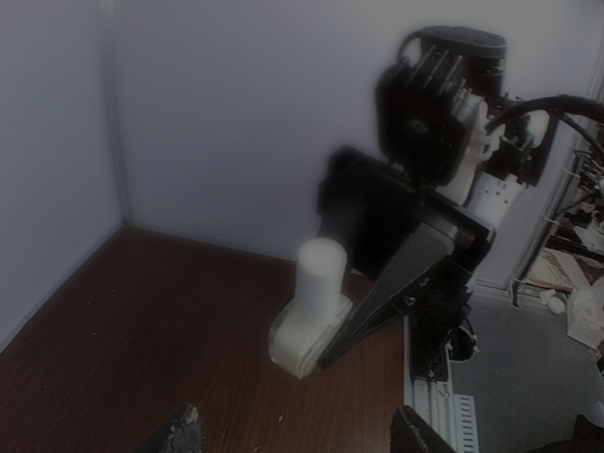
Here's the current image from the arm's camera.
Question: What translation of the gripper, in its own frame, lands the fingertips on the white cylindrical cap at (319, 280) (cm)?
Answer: The move is 0.7 centimeters to the right, 3.3 centimeters up and 3.1 centimeters forward.

